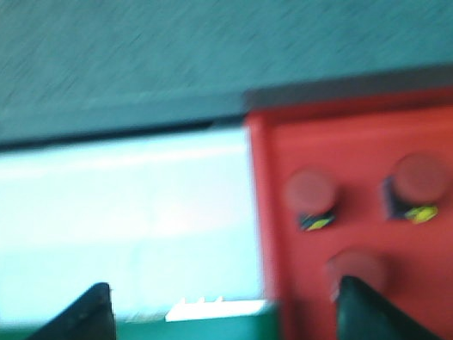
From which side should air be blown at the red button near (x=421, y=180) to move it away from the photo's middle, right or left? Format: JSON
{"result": "left"}
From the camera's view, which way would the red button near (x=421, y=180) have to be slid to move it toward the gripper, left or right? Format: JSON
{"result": "left"}
